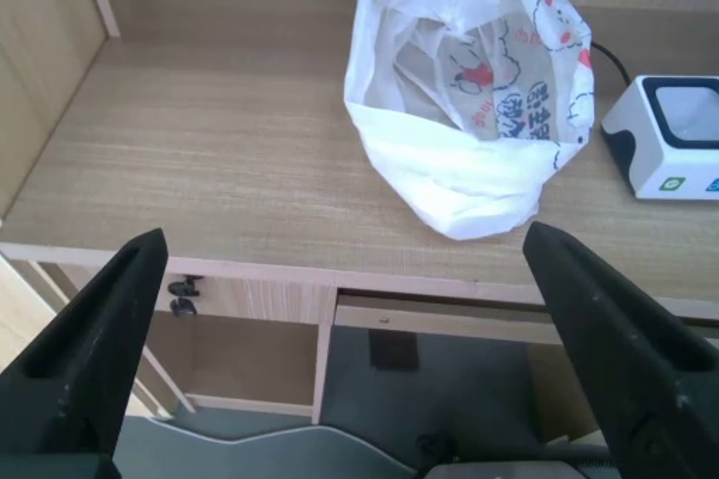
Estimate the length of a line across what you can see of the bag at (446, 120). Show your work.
Actual span ≈ 21.9 cm
Edge pixels: (353, 120), (593, 120)
Span in pixels = 593 - 353 = 240 px
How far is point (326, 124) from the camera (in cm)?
50.8
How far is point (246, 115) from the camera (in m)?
0.513
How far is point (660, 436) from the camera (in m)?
0.078
